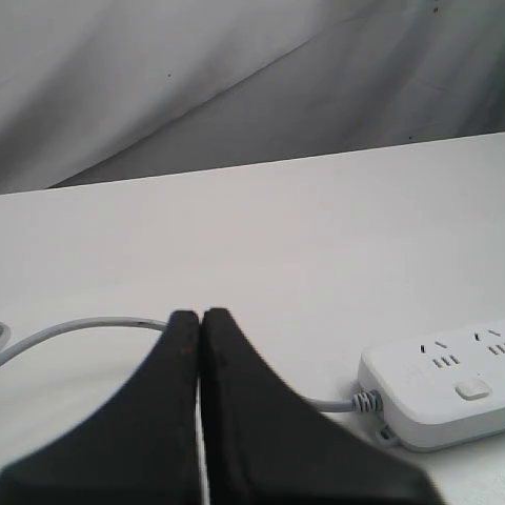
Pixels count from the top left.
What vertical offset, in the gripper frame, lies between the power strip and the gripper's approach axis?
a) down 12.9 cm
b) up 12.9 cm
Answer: a
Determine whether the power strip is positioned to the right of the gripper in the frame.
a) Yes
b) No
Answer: a
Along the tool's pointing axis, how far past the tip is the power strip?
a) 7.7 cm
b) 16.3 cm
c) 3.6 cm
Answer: b
